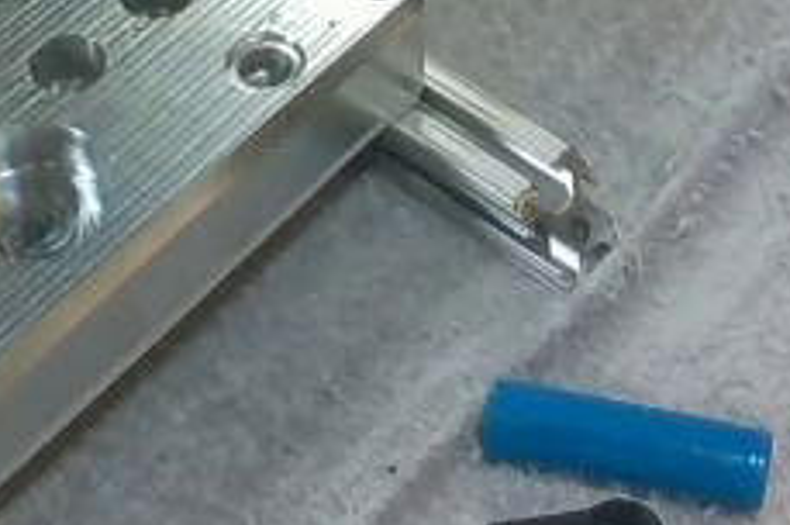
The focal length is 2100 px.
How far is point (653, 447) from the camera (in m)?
0.46
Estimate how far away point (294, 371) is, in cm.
49.7
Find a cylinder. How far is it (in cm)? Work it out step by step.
Location: (643, 447)
Edges: (485, 416), (766, 472)
Size in the image = √((766 - 485)² + (472 - 416)²) = 287 px
Real size ≈ 6.2 cm
Distance = focal length · real size / size in the image = 2100 · 6.2 / 287 = 45.4 cm
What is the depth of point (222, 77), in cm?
48.7
